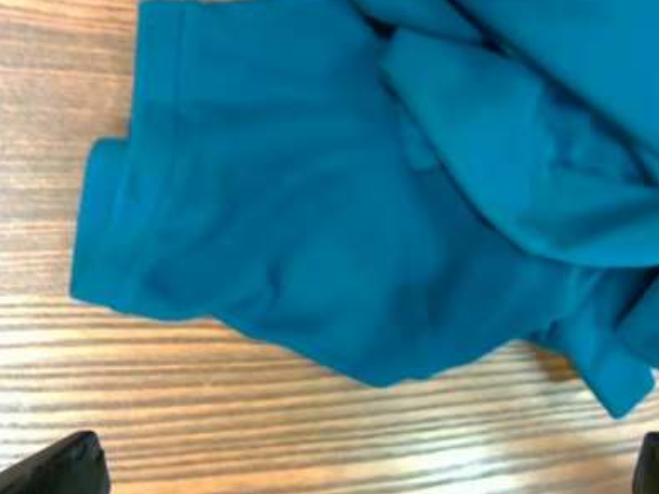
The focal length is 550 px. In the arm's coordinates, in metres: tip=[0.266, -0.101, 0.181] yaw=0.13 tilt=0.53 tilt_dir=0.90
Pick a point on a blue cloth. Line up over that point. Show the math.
Blue cloth: at (398, 187)
Spot straight below the gripper: (227, 301)
Gap right in the picture: about 0.092 m
Gap up in the picture: about 0.057 m
Picture right, in the arm's axes = (cos(yaw), sin(yaw)) = (cos(0.13), sin(0.13)) = (0.992, 0.130)
Picture up, in the arm's axes = (-sin(yaw), cos(yaw)) = (-0.130, 0.992)
Move = gap right * picture right + gap up * picture up = 0.092 * (0.992, 0.130) + 0.057 * (-0.130, 0.992) = (0.084, 0.069) m
New position = tip + move = (0.266, -0.101) + (0.084, 0.069) = (0.350, -0.032) m
Distance to move = sqrt(0.084^2 + 0.069^2) = 0.109 m
Lined up before the move (within 0.02 m)? 0.109 >= 0.02, so no
